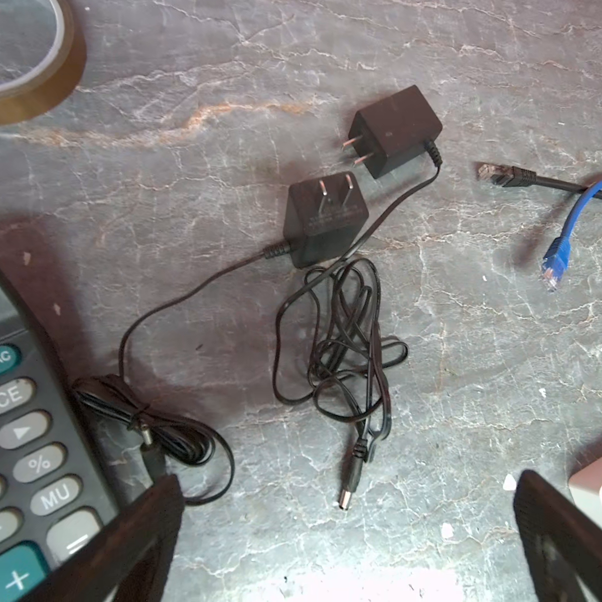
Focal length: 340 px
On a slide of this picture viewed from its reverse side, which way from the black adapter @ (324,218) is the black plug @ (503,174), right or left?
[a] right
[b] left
[b] left
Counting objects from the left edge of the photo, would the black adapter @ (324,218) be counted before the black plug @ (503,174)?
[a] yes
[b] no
[a] yes
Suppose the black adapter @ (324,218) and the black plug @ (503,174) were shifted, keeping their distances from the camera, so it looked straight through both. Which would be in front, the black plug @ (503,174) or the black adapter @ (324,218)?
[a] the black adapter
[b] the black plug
[a] the black adapter
